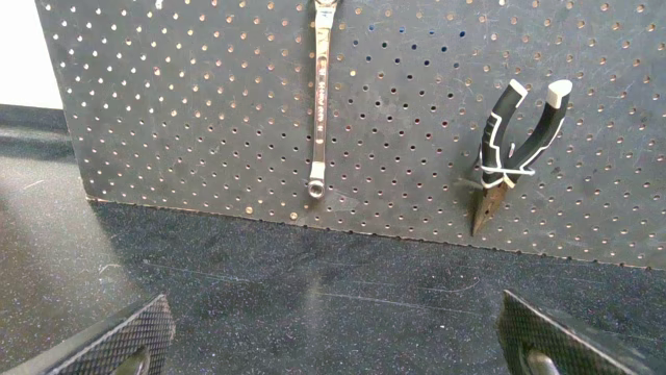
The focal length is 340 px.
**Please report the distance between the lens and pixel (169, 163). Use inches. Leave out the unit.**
14.9

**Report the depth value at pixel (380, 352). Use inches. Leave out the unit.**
10.0

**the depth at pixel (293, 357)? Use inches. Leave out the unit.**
9.8

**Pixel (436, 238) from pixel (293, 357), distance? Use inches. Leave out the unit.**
7.9

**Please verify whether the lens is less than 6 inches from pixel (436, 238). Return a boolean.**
false

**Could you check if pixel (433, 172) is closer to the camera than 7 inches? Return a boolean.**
false

